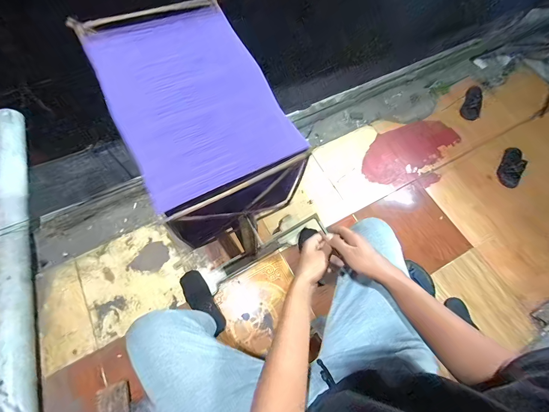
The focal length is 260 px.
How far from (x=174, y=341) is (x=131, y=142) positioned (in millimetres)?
417

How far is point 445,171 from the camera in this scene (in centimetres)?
132.5

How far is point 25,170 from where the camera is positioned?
1.211m

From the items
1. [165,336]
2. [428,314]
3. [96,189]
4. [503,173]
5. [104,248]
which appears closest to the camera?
[428,314]

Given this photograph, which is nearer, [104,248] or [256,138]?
[256,138]

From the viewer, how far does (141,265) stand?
44.71 inches

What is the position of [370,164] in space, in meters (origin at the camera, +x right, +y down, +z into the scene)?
(0.500, -0.215, 1.368)

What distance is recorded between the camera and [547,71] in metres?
1.425

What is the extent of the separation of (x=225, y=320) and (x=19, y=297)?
79.4 cm

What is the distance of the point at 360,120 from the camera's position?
1476mm

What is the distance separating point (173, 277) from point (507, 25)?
77.30 inches

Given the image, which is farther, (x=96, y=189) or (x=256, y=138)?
(x=96, y=189)

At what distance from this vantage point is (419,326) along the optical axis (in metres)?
0.454

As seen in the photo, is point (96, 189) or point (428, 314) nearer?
point (428, 314)

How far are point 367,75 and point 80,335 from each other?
6.045 ft

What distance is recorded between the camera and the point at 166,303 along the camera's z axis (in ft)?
3.504

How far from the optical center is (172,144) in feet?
1.861

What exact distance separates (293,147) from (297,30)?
1.031 m

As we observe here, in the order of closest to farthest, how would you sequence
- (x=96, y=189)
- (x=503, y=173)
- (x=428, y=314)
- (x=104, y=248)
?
(x=428, y=314), (x=104, y=248), (x=503, y=173), (x=96, y=189)

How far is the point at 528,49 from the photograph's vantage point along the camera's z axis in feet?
4.648

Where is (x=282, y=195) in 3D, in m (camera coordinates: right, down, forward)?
(0.028, -0.034, 0.890)

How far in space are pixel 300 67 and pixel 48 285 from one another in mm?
1594

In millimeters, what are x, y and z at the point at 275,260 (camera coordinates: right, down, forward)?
(5, 238, 1154)
